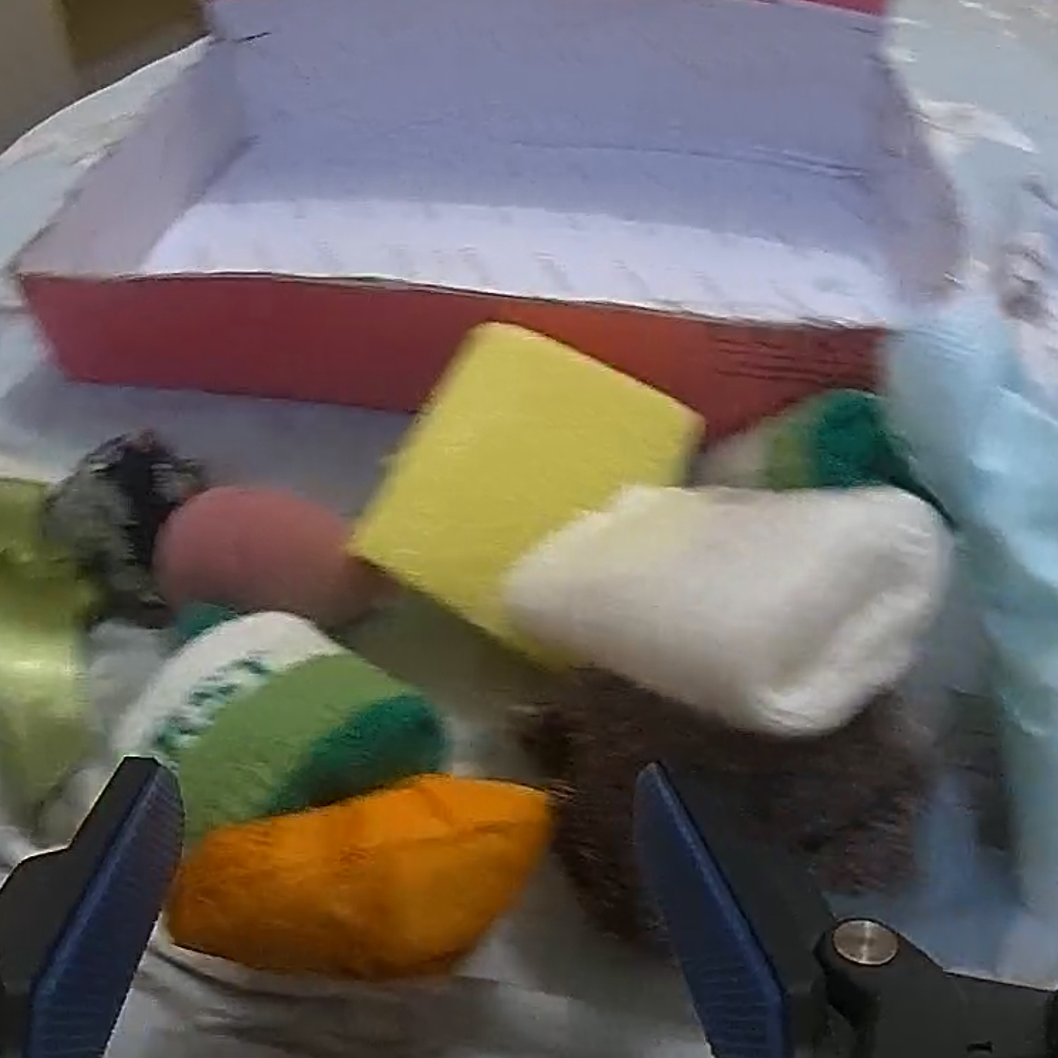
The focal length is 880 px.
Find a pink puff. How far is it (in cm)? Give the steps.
Position in the image: (246, 548)
Edge pixels: (158, 541), (373, 567)
Size in the image = sqrt((373 - 158)^2 + (567 - 541)^2) = 217 px
Physical size: about 5.2 cm
Distance = focal length * physical size / size in the image = 880 * 5.2 / 217 = 21.1 cm
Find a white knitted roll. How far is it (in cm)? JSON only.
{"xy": [767, 612], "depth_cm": 10.7}
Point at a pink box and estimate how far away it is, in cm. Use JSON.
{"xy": [664, 162], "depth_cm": 31.7}
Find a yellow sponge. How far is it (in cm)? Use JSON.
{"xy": [531, 433], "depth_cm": 19.1}
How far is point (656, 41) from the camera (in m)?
0.283
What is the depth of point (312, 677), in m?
0.166
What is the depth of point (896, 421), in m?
0.148
